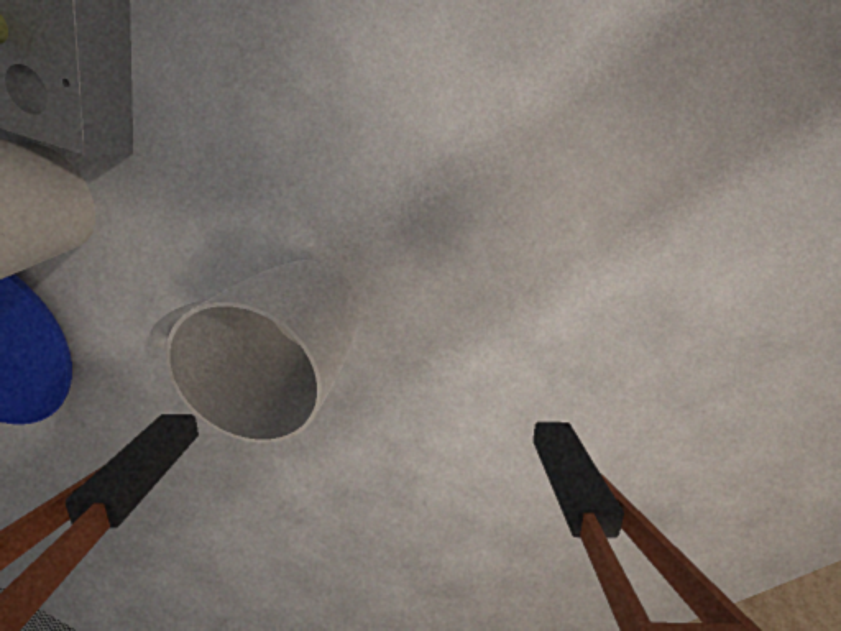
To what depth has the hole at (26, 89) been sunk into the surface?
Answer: 0.7 cm.
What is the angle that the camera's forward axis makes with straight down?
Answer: 25°.
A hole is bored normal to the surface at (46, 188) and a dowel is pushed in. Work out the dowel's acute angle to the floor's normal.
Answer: 83°.
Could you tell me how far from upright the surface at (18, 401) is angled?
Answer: 57°.
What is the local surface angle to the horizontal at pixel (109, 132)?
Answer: 90°.
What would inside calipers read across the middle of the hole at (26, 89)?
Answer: 2.5 cm.
